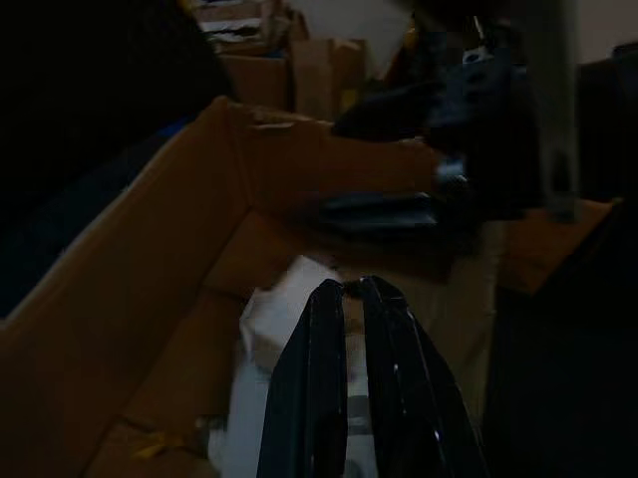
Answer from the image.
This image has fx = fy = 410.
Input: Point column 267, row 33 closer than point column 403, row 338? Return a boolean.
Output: False
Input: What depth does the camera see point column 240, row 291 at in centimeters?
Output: Depth: 48.6 cm.
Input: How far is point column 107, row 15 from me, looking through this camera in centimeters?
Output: It's 35.7 cm away.
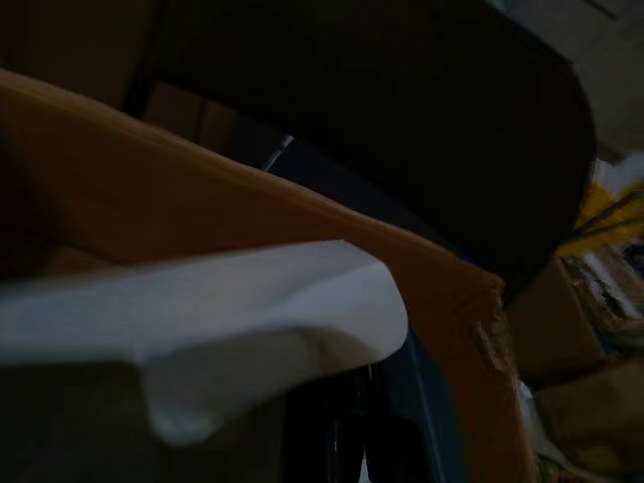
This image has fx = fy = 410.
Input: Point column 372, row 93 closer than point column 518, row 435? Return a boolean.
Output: False
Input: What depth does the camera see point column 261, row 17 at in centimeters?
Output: Depth: 33.5 cm.
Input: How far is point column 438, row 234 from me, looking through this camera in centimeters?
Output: It's 38.3 cm away.
